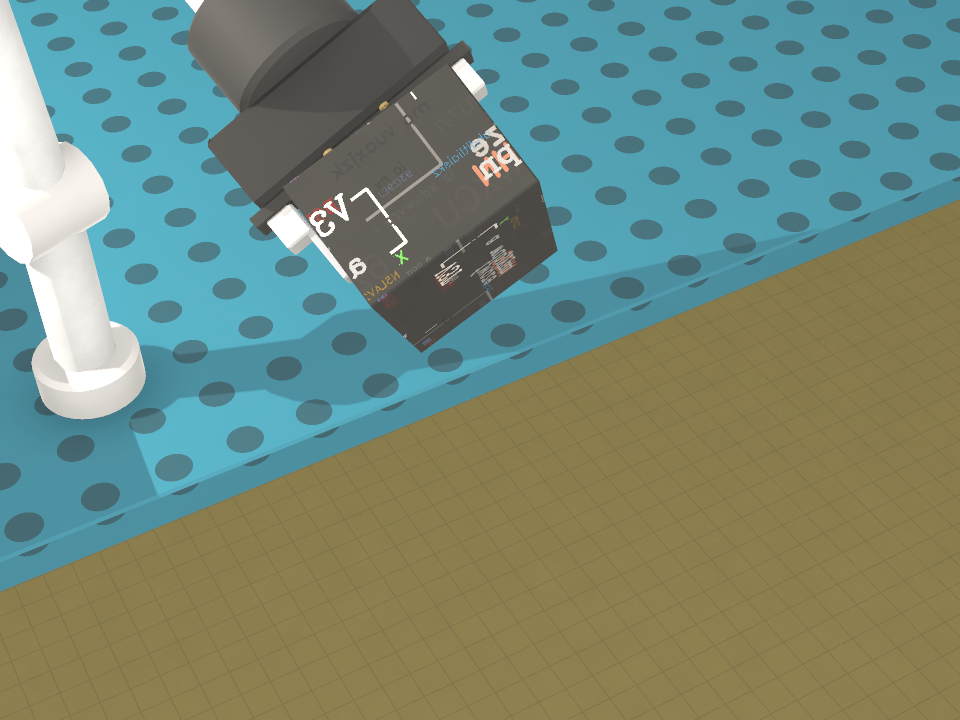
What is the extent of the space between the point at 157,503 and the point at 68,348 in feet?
0.415

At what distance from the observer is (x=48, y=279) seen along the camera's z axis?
102.5 centimetres

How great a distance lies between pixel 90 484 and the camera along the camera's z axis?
105.0cm

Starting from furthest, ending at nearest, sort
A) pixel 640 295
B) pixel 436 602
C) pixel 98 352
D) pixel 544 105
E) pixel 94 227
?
pixel 436 602
pixel 544 105
pixel 94 227
pixel 640 295
pixel 98 352

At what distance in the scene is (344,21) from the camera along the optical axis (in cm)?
72.0

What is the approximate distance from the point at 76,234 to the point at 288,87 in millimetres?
346

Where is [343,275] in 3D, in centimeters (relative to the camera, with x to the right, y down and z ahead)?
(-6.3, -3.9, 71.5)

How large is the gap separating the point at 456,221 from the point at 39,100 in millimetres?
430

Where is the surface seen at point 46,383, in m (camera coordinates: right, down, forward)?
(-0.303, 0.016, 1.079)

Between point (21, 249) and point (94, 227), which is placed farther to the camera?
point (94, 227)

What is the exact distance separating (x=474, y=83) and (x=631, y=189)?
0.573 m

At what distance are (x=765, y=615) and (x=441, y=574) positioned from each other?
40.6cm

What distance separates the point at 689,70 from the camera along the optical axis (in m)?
1.407

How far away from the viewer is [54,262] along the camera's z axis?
1.016 meters

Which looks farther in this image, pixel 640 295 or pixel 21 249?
pixel 640 295

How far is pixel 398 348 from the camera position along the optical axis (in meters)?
1.142

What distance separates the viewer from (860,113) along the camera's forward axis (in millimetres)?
1348

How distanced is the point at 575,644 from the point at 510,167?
4.276 ft

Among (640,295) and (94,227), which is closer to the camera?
(640,295)

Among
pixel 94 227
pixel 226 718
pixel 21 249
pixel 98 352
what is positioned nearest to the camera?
pixel 21 249

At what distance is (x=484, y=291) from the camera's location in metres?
0.761

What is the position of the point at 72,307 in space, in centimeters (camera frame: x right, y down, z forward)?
(-27.6, -3.6, 104.3)

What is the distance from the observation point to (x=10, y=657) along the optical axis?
6.169 feet
